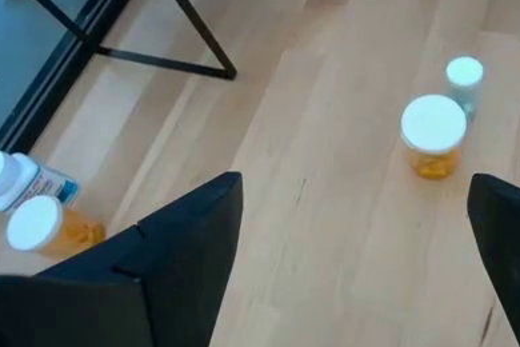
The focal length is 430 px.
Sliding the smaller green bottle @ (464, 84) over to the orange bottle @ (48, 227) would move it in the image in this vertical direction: down.
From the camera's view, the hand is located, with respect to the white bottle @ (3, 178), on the right.
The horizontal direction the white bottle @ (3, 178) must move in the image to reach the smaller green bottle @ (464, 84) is right.
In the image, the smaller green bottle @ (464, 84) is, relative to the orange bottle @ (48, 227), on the right.
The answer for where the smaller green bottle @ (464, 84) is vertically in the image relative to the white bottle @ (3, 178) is up.
